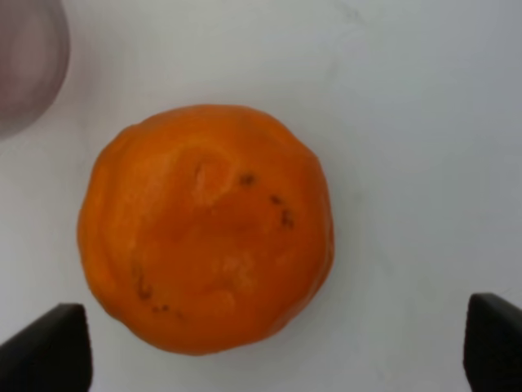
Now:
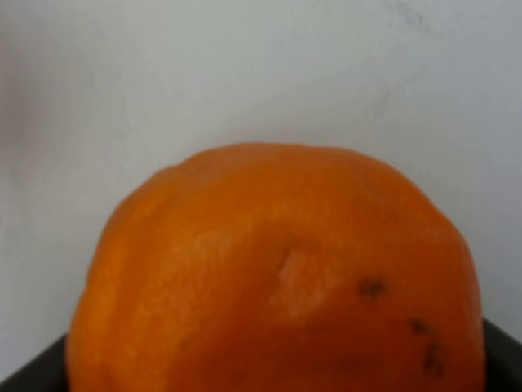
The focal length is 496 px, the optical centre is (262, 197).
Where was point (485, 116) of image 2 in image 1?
[396, 71]
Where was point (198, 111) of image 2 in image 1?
[197, 71]
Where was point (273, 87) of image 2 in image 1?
[249, 53]
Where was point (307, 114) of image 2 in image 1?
[273, 71]
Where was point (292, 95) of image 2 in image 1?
[262, 58]
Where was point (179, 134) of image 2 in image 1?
[184, 87]
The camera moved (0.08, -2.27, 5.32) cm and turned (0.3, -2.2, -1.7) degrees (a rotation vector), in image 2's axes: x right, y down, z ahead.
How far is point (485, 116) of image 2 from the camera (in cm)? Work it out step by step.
In image 1: (396, 71)
Lens distortion: small
Corrected for the turn = (396, 71) rotated by (-0.3, 2.2, 1.7) degrees = (420, 77)
Shift in x = 420 - 485 = -65 px
Pixels from centre = 420 - 262 = 158 px
Depth = (focal length · move right - pixels from centre · move ahead) / shift = (496 · 0.08 - 158 · 5.32) / (-65) = (39.68 - 840.56) / (-65) = -800.88 / (-65) = 12.3 cm
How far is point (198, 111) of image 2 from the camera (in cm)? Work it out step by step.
In image 1: (197, 71)
Lens distortion: small
Corrected for the turn = (197, 71) rotated by (-0.3, 2.2, 1.7) degrees = (220, 73)
Shift in y = 73 - 111 = -38 px
Pixels from centre = 73 - 197 = -124 px
Depth = (focal length · move down - pixels from centre · move ahead) / shift = (496 · (-2.27) - (-124) · 5.32) / (-38) = (-1125.92 - (-659.68)) / (-38) = -466.24 / (-38) = 12.3 cm
